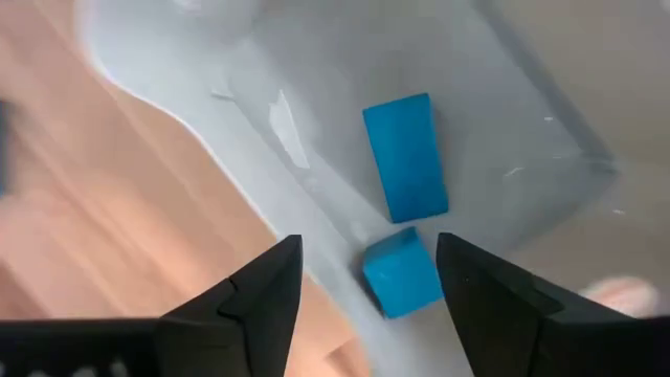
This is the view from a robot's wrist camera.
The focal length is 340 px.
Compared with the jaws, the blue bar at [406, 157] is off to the right.
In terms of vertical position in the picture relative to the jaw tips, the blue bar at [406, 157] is further up.
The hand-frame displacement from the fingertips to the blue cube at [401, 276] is 1.7 cm right, 3.6 cm down and 3.5 cm forward.
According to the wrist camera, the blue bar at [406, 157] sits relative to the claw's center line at 1.4 cm up.
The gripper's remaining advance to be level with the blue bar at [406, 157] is 5.8 cm.
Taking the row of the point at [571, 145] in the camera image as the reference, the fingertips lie below it.
